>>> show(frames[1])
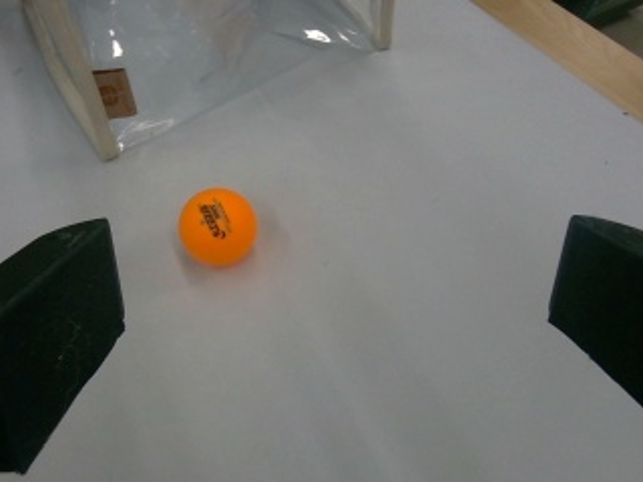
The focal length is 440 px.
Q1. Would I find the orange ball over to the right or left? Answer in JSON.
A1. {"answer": "left"}

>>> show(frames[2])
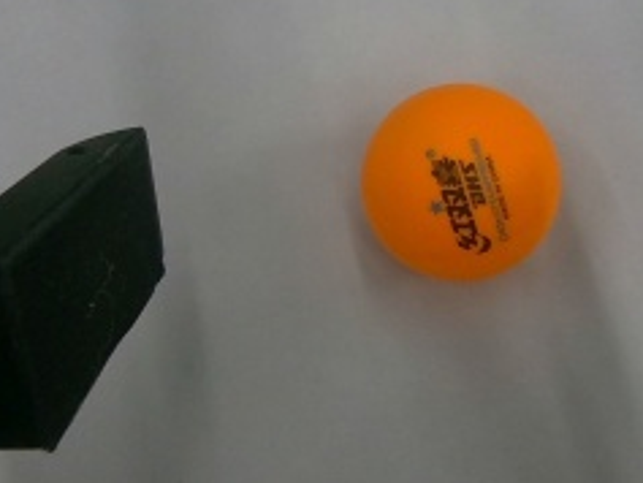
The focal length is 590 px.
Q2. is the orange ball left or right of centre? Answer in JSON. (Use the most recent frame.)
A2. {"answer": "right"}

